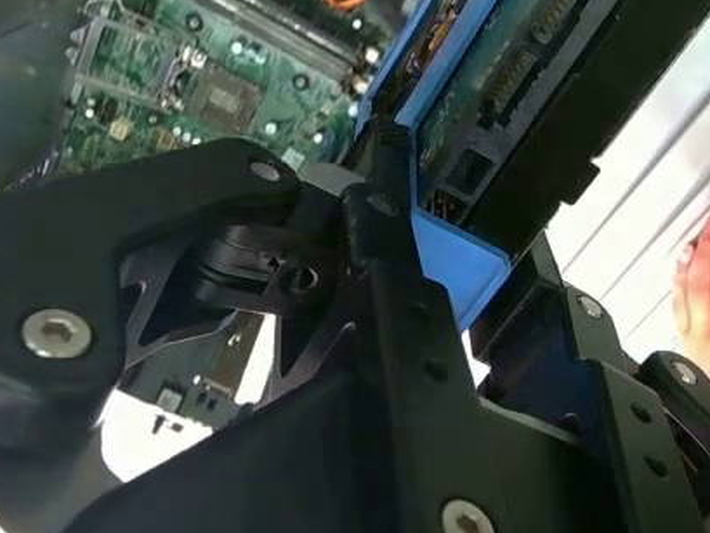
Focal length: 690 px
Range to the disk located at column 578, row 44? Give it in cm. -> 10.8
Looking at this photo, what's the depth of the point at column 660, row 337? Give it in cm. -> 54.2
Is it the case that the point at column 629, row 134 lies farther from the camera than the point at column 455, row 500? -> Yep
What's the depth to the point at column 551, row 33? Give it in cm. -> 10.9
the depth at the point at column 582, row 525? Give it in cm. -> 7.9
